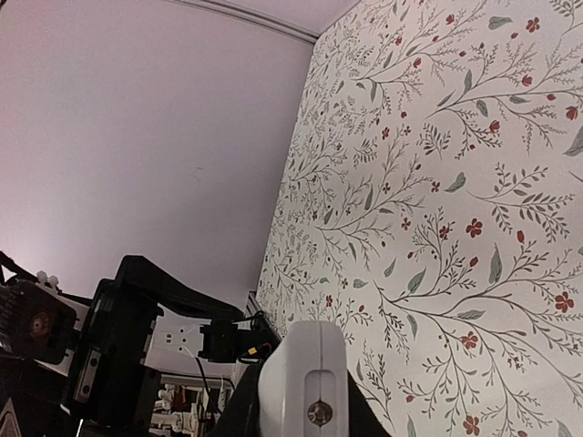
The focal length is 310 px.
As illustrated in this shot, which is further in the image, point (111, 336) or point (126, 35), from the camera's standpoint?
point (126, 35)

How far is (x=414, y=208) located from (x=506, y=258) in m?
0.128

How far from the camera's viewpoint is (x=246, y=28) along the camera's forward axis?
0.731 meters

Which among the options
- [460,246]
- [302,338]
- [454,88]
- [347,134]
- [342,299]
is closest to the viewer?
[302,338]

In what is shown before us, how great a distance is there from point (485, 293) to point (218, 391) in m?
0.928

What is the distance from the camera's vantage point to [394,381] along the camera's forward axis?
0.923ft

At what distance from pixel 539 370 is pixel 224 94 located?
2.628 feet

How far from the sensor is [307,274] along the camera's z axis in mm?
530

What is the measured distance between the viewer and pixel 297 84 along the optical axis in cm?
79.8

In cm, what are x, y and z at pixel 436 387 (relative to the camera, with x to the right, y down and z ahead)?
(13.0, 15.4, 23.2)

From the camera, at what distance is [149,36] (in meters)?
0.647

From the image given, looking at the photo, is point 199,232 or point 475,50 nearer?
point 475,50

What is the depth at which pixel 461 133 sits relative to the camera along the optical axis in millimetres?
268

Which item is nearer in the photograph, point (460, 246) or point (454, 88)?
point (460, 246)

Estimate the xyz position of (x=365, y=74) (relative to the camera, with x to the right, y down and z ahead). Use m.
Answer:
(0.119, -0.235, 0.465)

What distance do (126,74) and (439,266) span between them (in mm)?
780

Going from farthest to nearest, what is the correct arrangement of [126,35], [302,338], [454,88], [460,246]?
[126,35] → [454,88] → [460,246] → [302,338]

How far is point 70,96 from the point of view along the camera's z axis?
0.599m

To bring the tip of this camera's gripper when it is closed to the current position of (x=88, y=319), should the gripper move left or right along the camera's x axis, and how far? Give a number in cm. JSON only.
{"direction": "left", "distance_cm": 14.0}

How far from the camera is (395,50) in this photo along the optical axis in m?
0.393

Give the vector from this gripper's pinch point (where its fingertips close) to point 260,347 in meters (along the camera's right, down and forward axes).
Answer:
(-0.065, 0.207, 0.491)

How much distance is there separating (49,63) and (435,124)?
0.872 metres

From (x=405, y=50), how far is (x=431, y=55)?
0.204 ft

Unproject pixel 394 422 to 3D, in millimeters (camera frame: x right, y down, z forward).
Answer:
(105, 213, 262)

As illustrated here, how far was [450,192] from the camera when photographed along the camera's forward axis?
10.71 inches

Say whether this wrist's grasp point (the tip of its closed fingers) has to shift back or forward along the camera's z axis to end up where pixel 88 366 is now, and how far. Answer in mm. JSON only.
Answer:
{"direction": "forward", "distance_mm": 65}

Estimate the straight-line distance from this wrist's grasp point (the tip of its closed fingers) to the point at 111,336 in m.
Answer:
0.142
